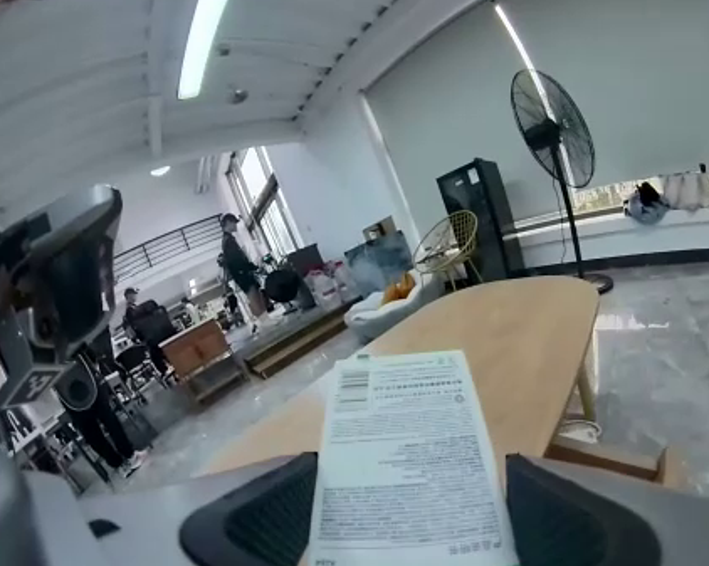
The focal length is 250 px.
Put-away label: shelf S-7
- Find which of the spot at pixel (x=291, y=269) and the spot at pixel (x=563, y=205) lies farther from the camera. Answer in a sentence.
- The spot at pixel (x=291, y=269) is deeper.
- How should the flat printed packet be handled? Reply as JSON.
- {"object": "flat printed packet", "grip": "by the side edges", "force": "gentle", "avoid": "bending or crushing it"}
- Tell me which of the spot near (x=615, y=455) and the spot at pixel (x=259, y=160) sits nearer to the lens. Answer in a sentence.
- The spot near (x=615, y=455) is nearer the lens.
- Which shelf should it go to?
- Shelf S-7
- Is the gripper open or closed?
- It is partly closed, with its jaws held apart by the item between them.
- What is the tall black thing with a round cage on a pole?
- a standing fan
